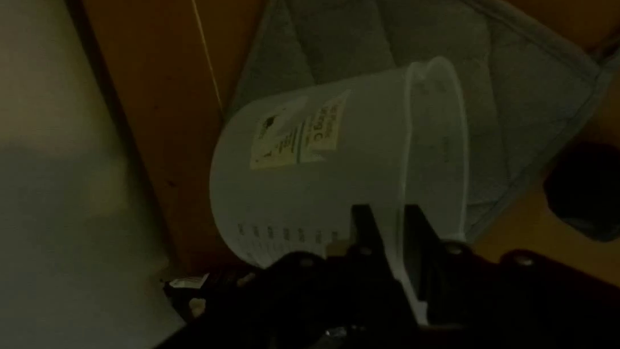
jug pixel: x=310, y=198
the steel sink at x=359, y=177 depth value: no steel sink in view
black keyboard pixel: not in view
